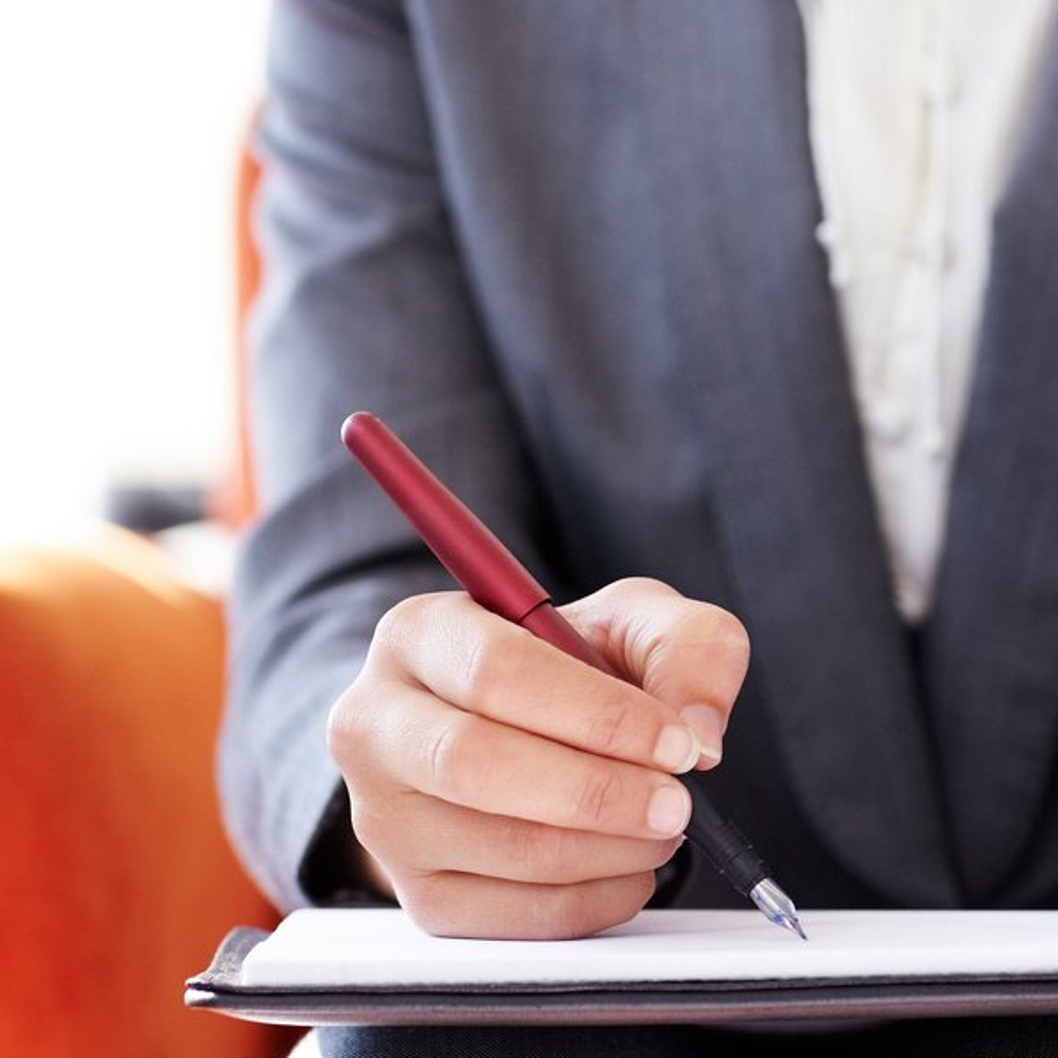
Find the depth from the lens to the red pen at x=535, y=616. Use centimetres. 92.8 centimetres
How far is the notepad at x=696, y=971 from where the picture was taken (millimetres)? 820 millimetres
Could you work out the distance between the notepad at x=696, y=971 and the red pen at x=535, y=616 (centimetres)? 13.4 centimetres
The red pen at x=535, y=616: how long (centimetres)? 15.9 centimetres
